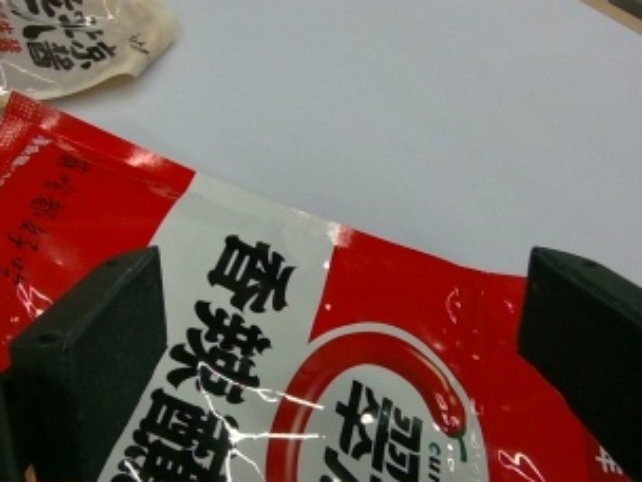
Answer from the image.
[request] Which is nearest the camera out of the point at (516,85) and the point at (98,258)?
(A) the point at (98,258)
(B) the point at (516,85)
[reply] A
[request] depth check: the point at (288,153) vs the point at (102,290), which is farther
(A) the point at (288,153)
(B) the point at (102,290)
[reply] A
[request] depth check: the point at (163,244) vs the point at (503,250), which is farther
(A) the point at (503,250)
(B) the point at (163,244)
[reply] A
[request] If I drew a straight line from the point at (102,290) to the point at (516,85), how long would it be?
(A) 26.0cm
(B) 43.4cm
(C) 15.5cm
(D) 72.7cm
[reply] A
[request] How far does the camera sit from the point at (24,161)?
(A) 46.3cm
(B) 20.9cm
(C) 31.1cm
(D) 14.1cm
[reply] D
